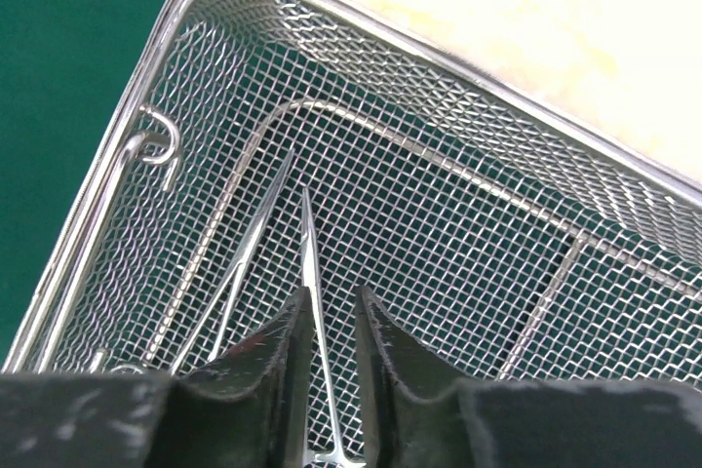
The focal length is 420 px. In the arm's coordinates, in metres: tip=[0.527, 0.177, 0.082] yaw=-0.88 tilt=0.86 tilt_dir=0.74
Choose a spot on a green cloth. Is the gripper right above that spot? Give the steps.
Green cloth: pixel (33, 58)
Going straight down, the gripper lands at: (341, 279)
Gap right in the image ≈ -0.154 m
Gap up in the image ≈ 0.106 m
Image right, in the arm's axes = (cos(yaw), sin(yaw)) = (cos(-0.88), sin(-0.88)) = (0.637, -0.771)
Image up, in the arm's axes = (-sin(yaw), cos(yaw)) = (0.771, 0.637)
Move = gap right × image right + gap up × image up = -0.154 × (0.637, -0.771) + 0.106 × (0.771, 0.637) = (-0.016, 0.186) m
Target = tip + move = (0.527, 0.177) + (-0.016, 0.186) = (0.511, 0.363) m
Distance to move = √((-0.016)² + 0.186²) = 0.187 m
Lined up (within 0.02 m)? 0.187 ≥ 0.02, so no
